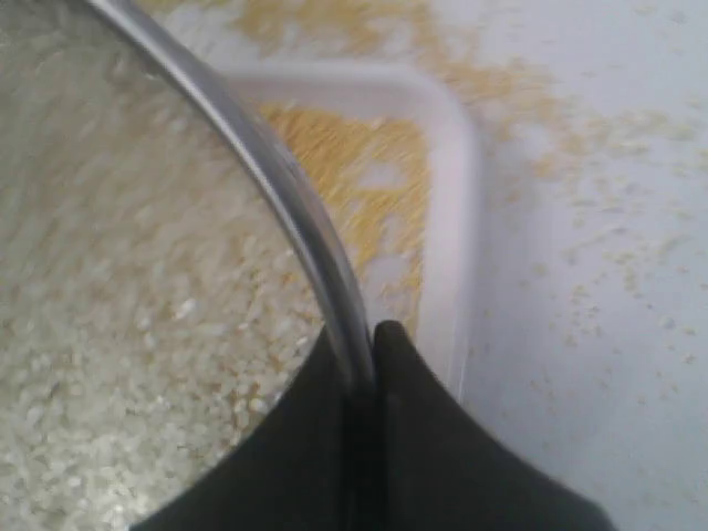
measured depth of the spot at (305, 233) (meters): 0.090
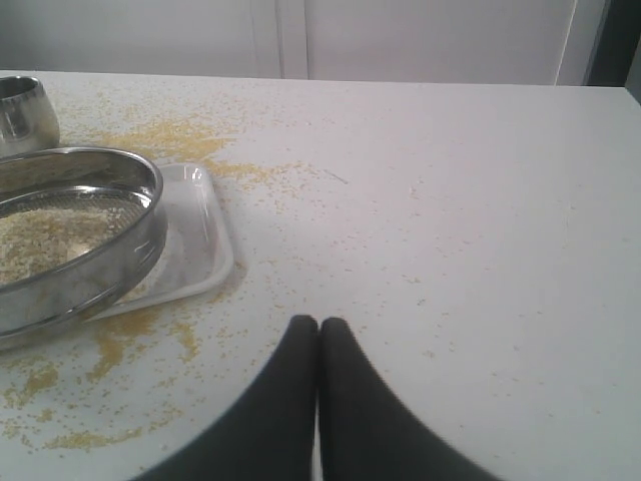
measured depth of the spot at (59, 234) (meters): 0.421
